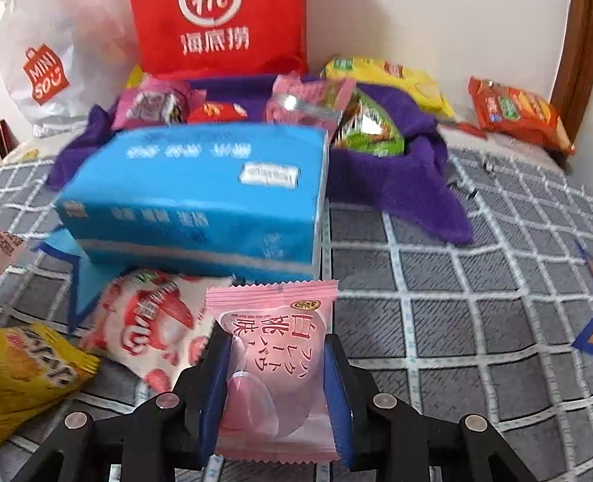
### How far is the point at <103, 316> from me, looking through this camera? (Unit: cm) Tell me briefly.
The point at <103, 316> has a depth from the camera of 13.6 centimetres.

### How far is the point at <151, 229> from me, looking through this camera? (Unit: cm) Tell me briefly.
The point at <151, 229> has a depth from the camera of 14.7 centimetres.

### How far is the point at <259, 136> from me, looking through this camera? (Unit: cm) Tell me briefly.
The point at <259, 136> has a depth from the camera of 16.9 centimetres.

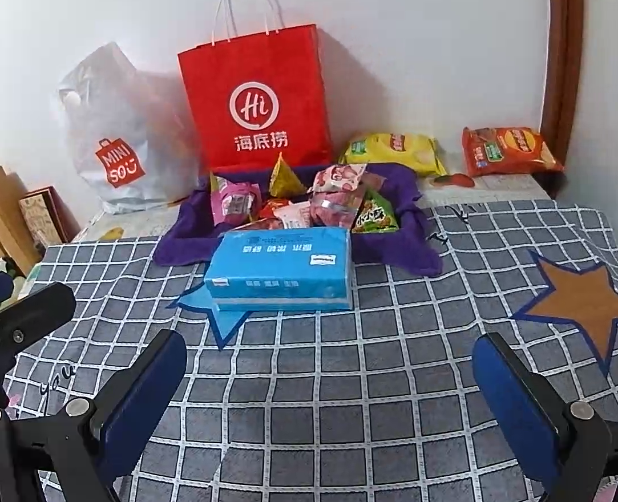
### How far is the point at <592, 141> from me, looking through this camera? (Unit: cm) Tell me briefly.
The point at <592, 141> has a depth from the camera of 46.9 centimetres.

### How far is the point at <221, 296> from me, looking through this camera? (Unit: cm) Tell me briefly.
The point at <221, 296> has a depth from the camera of 38.9 centimetres.

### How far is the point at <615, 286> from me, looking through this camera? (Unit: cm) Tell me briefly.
The point at <615, 286> has a depth from the camera of 32.1 centimetres.

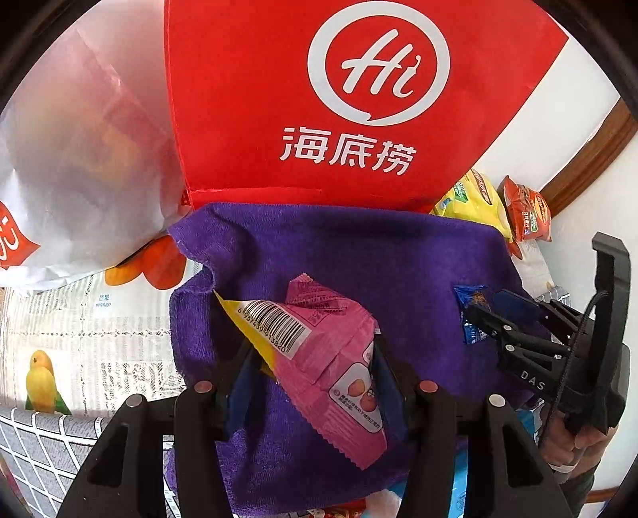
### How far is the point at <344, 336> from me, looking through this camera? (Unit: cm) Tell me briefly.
The point at <344, 336> has a depth from the camera of 9.9 centimetres.

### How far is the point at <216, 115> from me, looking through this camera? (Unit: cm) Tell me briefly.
The point at <216, 115> has a depth from the camera of 10.7 centimetres.

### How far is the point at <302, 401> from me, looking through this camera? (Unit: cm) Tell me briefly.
The point at <302, 401> has a depth from the camera of 8.8 centimetres.

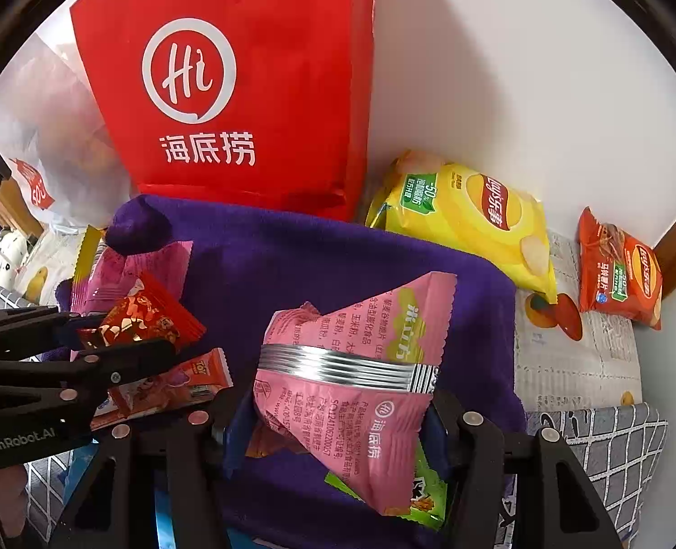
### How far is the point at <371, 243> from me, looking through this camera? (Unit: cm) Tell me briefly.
The point at <371, 243> has a depth from the camera of 20.4 centimetres.

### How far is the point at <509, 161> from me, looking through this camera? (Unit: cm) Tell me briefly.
The point at <509, 161> has a depth from the camera of 23.1 centimetres.

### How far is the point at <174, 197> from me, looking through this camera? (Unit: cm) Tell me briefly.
The point at <174, 197> has a depth from the camera of 22.8 centimetres.

